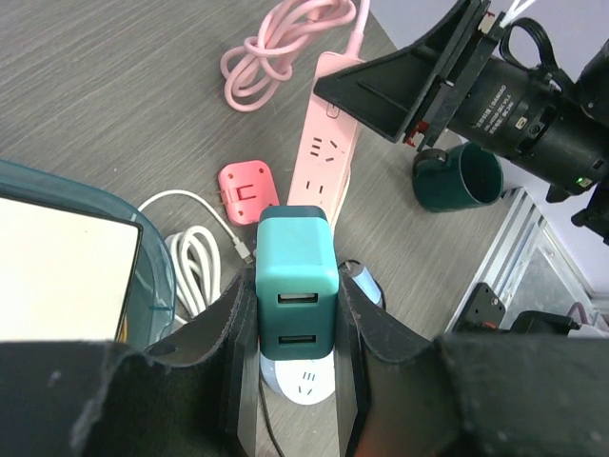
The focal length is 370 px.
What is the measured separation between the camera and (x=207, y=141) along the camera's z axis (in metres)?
0.397

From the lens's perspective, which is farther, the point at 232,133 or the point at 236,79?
the point at 232,133

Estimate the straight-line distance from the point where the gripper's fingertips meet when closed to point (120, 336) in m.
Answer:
0.183

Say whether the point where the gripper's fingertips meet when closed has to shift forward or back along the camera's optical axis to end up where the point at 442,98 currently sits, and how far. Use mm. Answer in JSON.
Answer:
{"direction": "forward", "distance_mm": 102}

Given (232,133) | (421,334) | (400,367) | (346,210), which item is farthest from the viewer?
(421,334)

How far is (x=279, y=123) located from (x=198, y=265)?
19.3 centimetres

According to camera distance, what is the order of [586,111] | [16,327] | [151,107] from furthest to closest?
[151,107]
[16,327]
[586,111]

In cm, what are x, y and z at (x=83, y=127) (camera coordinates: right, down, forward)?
(-20.5, -9.5, 34.1)

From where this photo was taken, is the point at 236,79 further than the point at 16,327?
Yes

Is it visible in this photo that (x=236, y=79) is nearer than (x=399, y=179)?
Yes

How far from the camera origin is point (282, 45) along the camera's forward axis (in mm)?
337

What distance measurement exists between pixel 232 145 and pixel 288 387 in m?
0.260

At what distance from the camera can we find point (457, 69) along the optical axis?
0.242 metres

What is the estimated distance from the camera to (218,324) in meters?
0.088

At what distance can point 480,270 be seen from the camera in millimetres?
584

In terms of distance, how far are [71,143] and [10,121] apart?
0.047m

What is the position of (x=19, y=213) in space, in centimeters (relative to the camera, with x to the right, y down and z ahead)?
(-19.5, -1.2, 25.2)

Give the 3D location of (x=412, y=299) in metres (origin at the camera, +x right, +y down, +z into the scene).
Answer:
(0.146, 0.094, 0.508)

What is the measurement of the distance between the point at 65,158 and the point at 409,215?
0.412 metres

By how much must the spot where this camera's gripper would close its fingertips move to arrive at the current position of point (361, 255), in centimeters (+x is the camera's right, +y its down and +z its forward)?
(7.4, 1.4, 32.6)

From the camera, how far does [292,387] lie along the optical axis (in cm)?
37.4

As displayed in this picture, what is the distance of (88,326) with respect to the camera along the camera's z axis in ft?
0.842

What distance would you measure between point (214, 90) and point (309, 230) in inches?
13.05

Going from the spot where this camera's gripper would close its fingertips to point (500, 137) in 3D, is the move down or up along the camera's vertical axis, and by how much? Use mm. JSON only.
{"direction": "up", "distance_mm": 82}

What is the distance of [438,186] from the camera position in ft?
1.629

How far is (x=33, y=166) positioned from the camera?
0.319 meters

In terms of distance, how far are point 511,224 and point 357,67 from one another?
49.5 cm
